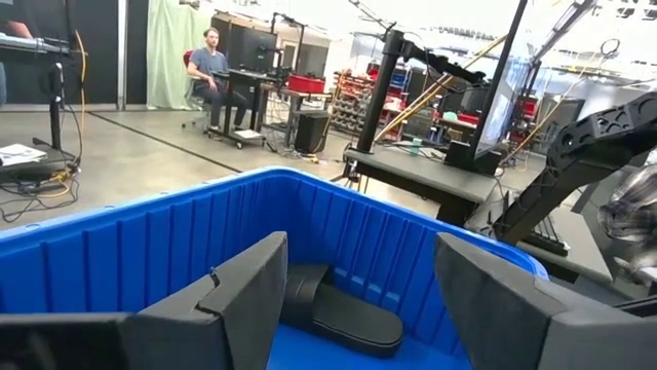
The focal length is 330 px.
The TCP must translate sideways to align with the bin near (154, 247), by 210 mm left.
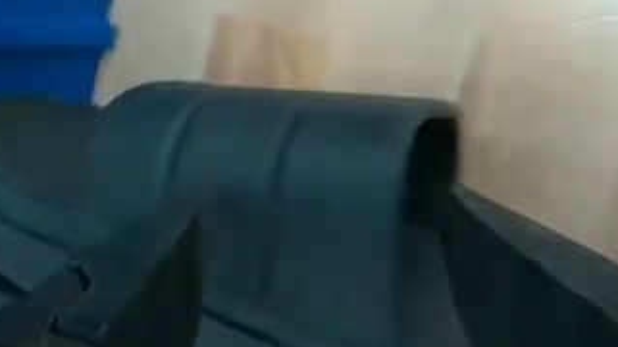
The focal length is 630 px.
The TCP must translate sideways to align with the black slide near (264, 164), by 11 mm left.
